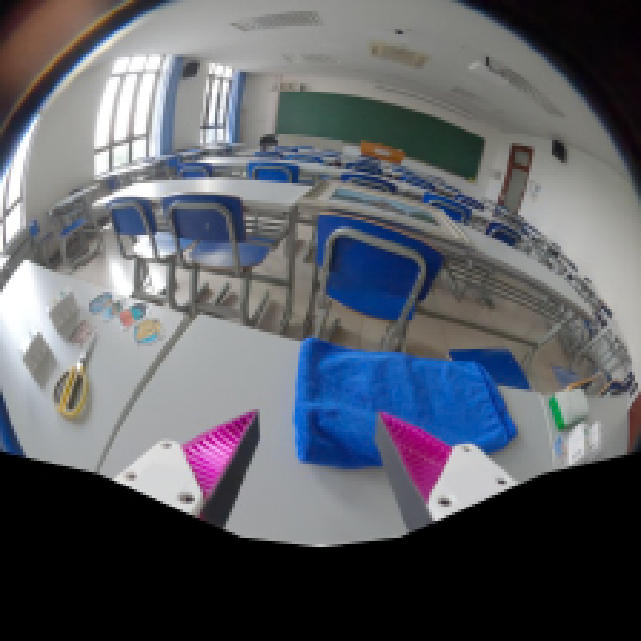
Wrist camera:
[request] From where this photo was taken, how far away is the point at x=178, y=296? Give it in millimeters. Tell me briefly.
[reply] The depth of the point at x=178, y=296 is 1473 millimeters.
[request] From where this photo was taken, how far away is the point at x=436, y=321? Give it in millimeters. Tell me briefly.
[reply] The depth of the point at x=436, y=321 is 1761 millimeters.
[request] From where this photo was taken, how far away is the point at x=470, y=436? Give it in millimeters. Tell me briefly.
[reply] The depth of the point at x=470, y=436 is 236 millimeters.
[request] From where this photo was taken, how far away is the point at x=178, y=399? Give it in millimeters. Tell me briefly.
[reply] The depth of the point at x=178, y=399 is 236 millimeters.
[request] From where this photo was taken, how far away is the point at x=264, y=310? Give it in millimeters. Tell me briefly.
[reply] The depth of the point at x=264, y=310 is 1553 millimeters.
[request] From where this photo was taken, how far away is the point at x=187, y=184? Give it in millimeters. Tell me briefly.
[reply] The depth of the point at x=187, y=184 is 992 millimeters.
